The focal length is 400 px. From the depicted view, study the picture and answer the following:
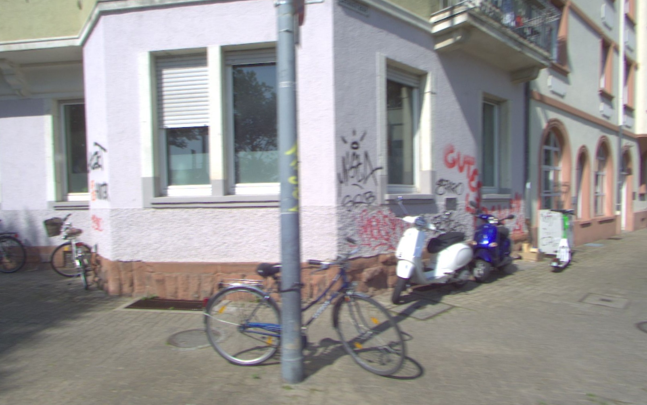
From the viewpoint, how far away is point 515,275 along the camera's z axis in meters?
7.57

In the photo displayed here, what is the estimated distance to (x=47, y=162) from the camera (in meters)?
7.87

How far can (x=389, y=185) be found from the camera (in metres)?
6.18

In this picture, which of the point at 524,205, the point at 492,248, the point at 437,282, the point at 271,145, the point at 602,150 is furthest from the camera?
the point at 602,150

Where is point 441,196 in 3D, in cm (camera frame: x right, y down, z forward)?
(208, -10, 716)

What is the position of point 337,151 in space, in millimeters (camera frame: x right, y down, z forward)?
(173, -662, 5393)

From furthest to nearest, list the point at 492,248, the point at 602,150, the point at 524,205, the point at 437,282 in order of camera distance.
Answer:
the point at 602,150
the point at 524,205
the point at 492,248
the point at 437,282

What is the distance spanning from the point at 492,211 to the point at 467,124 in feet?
6.34

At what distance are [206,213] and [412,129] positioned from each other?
392cm

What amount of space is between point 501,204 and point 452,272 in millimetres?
3710

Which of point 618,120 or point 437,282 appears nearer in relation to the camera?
point 437,282

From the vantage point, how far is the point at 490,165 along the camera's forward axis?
9.42 m

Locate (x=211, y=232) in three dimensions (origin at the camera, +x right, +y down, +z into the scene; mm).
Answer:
(-1611, 420, 5604)

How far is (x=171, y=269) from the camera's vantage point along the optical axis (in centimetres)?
561

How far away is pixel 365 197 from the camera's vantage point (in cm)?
577

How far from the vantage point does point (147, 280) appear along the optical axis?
5689mm

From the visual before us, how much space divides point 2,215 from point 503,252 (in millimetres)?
10046

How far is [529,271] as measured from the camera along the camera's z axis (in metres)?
8.11

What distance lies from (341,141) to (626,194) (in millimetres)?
17345

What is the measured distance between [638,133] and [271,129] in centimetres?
1619

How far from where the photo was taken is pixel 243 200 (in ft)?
17.9

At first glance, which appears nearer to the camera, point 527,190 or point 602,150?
point 527,190
